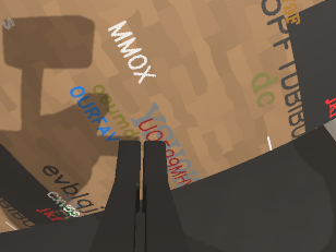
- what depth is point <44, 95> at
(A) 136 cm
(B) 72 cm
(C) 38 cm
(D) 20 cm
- D
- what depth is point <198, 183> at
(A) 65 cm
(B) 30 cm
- A
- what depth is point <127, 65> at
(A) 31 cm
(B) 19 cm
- B
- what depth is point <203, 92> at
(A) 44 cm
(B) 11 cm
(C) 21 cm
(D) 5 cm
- C
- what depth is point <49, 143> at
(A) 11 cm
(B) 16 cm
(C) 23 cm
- C
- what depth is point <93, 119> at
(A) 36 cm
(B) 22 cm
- B
